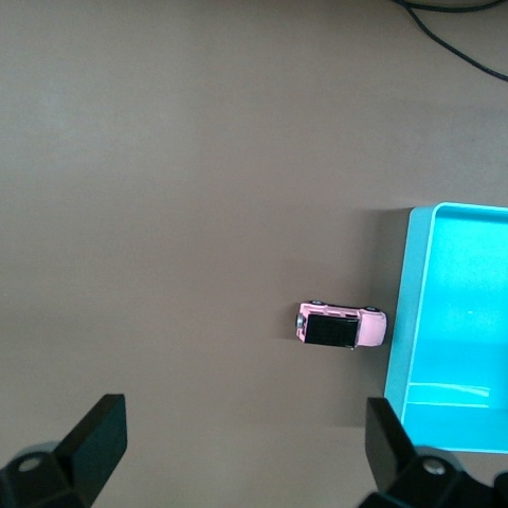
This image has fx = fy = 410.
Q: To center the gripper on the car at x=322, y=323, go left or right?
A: Right.
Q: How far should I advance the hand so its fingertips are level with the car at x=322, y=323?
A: It's 38.4cm.
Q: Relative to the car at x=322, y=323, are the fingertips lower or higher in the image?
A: In the image, the fingertips appear lower than the car at x=322, y=323.
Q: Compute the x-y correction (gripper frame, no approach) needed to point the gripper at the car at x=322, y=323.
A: Move the gripper 7.6cm to the right and 7.7cm down.
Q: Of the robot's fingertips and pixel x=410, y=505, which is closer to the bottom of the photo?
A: Pixel x=410, y=505 is nearer the bottom of the photo than the robot's fingertips.
